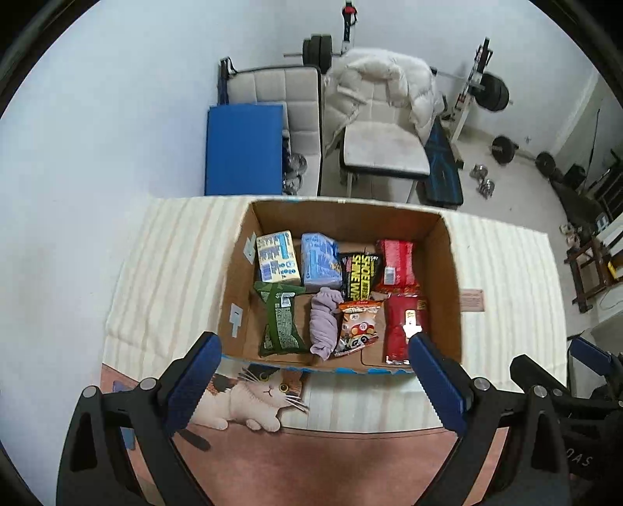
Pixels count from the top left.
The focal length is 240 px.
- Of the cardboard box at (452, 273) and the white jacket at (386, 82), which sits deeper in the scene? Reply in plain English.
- Comparing the white jacket at (386, 82) and the cardboard box at (452, 273), the more distant object is the white jacket.
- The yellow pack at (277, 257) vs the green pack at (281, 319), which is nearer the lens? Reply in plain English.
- Between the yellow pack at (277, 257) and the green pack at (281, 319), the one that comes first in depth is the green pack.
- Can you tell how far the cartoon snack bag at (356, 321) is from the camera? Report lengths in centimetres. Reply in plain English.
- Looking through the camera, the cartoon snack bag at (356, 321) is about 33.7 cm away.
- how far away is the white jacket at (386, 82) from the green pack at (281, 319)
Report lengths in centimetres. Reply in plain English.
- A straight line from the green pack at (281, 319) to the white jacket at (386, 82) would be 116.3 cm long.
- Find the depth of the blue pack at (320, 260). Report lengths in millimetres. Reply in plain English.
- Measured from the camera, the blue pack at (320, 260) is 394 mm away.
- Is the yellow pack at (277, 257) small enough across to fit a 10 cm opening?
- Yes.
